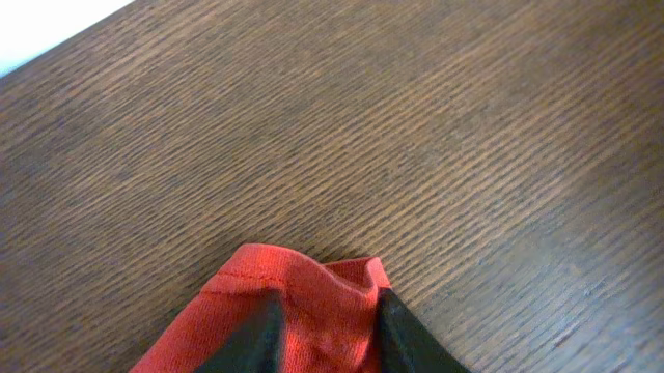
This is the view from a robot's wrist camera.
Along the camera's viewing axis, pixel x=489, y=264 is 4.2 inches out.
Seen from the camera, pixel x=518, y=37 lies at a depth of 4.8 inches.
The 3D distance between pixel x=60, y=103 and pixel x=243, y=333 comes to 4.5 inches.
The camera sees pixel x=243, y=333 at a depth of 2.7 inches.
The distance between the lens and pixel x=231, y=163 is 4.6 inches.
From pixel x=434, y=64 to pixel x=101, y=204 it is 5.0 inches.
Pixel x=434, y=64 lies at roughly 4.8 inches from the camera.
